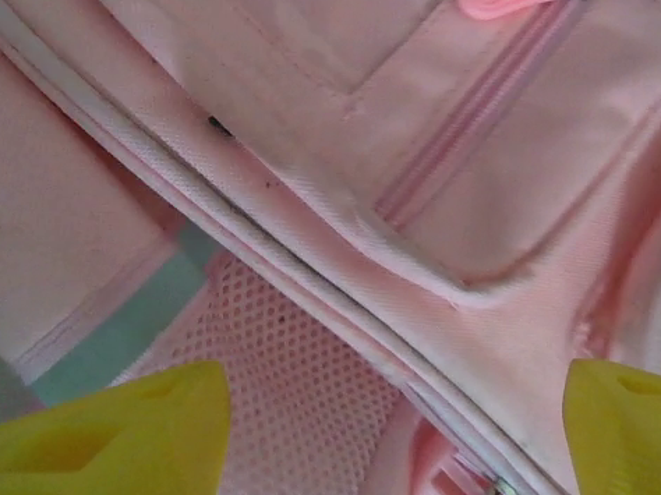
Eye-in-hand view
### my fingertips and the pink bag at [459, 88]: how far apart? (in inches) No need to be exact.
roughly 3 inches

